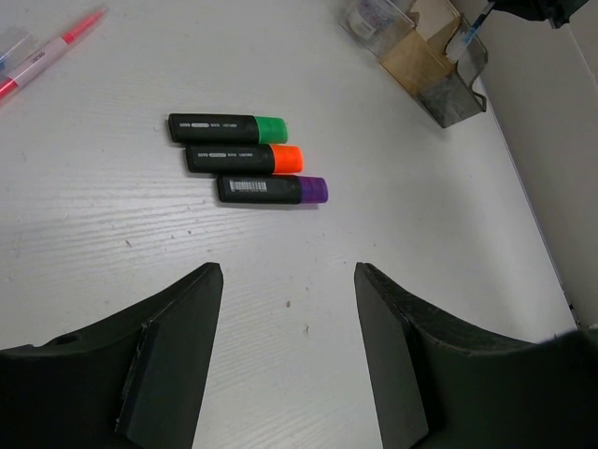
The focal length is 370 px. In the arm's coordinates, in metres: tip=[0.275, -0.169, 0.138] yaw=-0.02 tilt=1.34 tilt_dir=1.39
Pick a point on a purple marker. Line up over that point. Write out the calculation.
Purple marker: pixel (287, 189)
Going straight down, the gripper lands at: (184, 317)
Offset right in the image ≈ 0.070 m
Offset up in the image ≈ 0.113 m
Image right, in the arm's axes = (cos(yaw), sin(yaw)) = (cos(-0.02), sin(-0.02)) = (1.000, -0.020)
Image up, in the arm's axes = (-sin(yaw), cos(yaw)) = (0.020, 1.000)
Move = offset right × image right + offset up × image up = 0.070 × (1.000, -0.020) + 0.113 × (0.020, 1.000) = (0.072, 0.112) m
Target = tip + move = (0.275, -0.169) + (0.072, 0.112) = (0.347, -0.057) m
Distance to move = √(0.072² + 0.112²) = 0.133 m
Lined up before moving (within 0.02 m)? 0.133 ≥ 0.02, so no
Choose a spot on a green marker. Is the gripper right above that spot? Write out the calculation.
Green marker: pixel (190, 128)
Going straight down, the gripper lands at: (184, 317)
Offset right in the image ≈ -0.019 m
Offset up in the image ≈ 0.141 m
Image right, in the arm's axes = (cos(yaw), sin(yaw)) = (cos(-0.02), sin(-0.02)) = (1.000, -0.020)
Image up, in the arm's axes = (-sin(yaw), cos(yaw)) = (0.020, 1.000)
Move = offset right × image right + offset up × image up = -0.019 × (1.000, -0.020) + 0.141 × (0.020, 1.000) = (-0.016, 0.141) m
Target = tip + move = (0.275, -0.169) + (-0.016, 0.141) = (0.259, -0.028) m
Distance to move = √((-0.016)² + 0.141²) = 0.142 m
Lined up (within 0.02 m)? 0.142 ≥ 0.02, so no
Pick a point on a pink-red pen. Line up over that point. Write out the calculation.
Pink-red pen: pixel (57, 47)
Going straight down, the gripper lands at: (184, 317)
Offset right in the image ≈ -0.114 m
Offset up in the image ≈ 0.169 m
Image right, in the arm's axes = (cos(yaw), sin(yaw)) = (cos(-0.02), sin(-0.02)) = (1.000, -0.020)
Image up, in the arm's axes = (-sin(yaw), cos(yaw)) = (0.020, 1.000)
Move = offset right × image right + offset up × image up = -0.114 × (1.000, -0.020) + 0.169 × (0.020, 1.000) = (-0.111, 0.171) m
Target = tip + move = (0.275, -0.169) + (-0.111, 0.171) = (0.164, 0.002) m
Distance to move = √((-0.111)² + 0.171²) = 0.204 m
Lined up before moving (within 0.02 m)? 0.204 ≥ 0.02, so no
